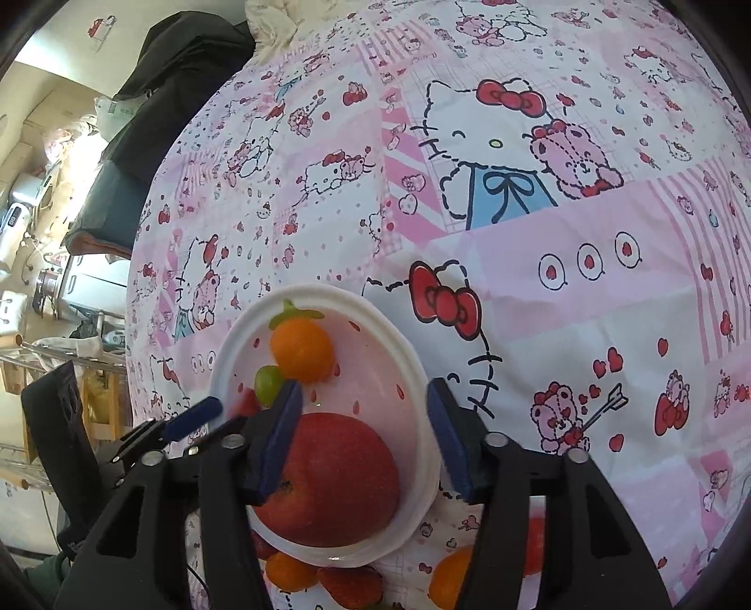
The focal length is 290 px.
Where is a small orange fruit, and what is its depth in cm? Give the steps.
Location: (301, 346)
Edge pixels: (289, 319), (317, 381)
Size in pixels = √((317 − 289)² + (381 − 319)²) = 68 px
Physical size ≈ 4.3 cm
Depth = focal length × physical size ÷ size in pixels = 290 × 4.3 ÷ 68 = 18.3 cm
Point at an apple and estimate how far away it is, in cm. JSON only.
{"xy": [337, 494], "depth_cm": 11.2}
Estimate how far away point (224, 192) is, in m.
0.308
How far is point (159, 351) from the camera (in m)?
0.299
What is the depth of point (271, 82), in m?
0.374
